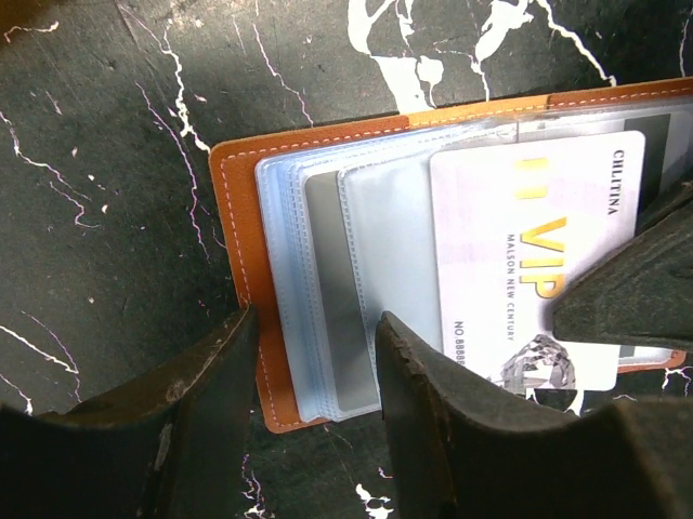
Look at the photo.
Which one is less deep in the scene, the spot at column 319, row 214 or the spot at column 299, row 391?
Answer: the spot at column 319, row 214
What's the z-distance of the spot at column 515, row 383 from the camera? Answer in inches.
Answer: 6.5 inches
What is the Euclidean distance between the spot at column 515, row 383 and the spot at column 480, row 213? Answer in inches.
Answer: 2.6 inches
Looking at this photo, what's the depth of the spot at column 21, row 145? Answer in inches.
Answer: 4.6 inches
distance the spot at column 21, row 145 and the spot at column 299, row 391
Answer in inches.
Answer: 4.4 inches
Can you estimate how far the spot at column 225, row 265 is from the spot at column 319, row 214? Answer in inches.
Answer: 1.3 inches
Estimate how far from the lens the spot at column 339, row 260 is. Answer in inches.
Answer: 5.7 inches
